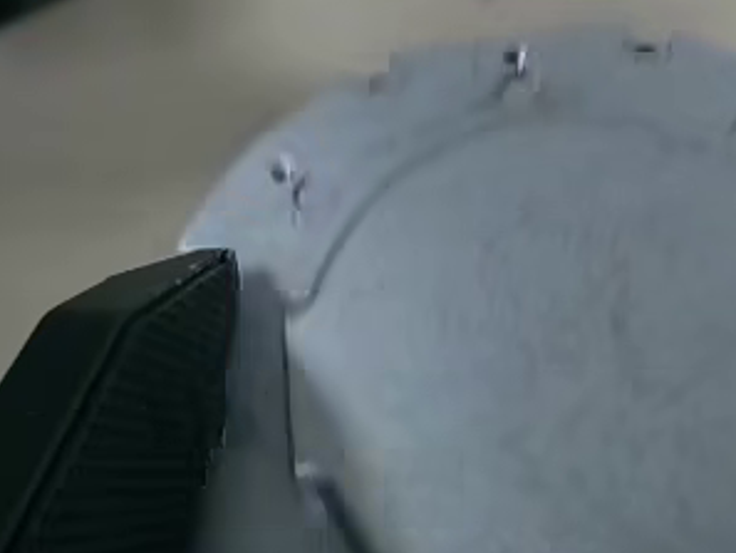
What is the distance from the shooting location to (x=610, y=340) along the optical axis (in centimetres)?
9.2

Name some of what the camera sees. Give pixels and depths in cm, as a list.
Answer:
- lid [603,395]: 9.1 cm

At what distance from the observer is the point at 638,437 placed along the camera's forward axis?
89 millimetres

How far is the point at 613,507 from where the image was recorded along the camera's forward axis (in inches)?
3.42

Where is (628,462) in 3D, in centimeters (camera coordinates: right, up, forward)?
(2.3, -1.7, 8.8)

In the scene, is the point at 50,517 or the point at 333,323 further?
the point at 333,323

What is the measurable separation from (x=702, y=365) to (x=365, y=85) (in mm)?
48

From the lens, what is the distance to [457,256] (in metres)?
0.10

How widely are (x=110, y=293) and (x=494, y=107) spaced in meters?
0.04

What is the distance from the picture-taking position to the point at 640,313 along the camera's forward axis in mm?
93

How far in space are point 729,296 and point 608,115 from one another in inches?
0.93

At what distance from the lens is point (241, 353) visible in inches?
3.93

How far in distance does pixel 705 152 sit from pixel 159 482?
63 millimetres

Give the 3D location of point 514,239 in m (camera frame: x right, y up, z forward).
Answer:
(0.015, 0.004, 0.098)

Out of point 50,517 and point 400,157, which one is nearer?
point 50,517

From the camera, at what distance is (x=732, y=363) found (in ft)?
0.30

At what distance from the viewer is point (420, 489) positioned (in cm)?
9.0
